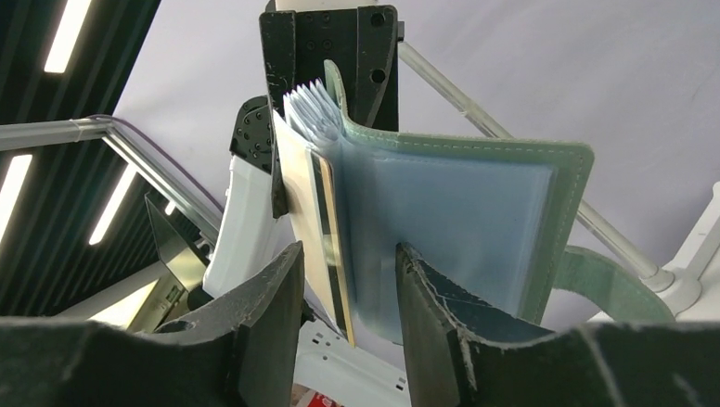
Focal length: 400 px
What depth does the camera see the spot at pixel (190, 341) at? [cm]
approximately 6.2 centimeters
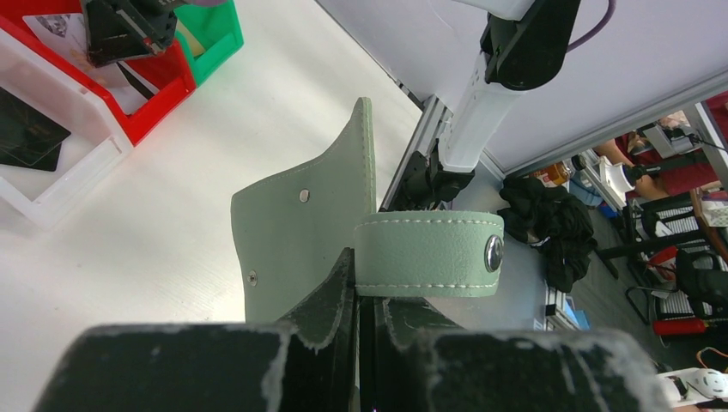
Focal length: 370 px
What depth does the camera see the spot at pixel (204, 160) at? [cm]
approximately 49.0 centimeters
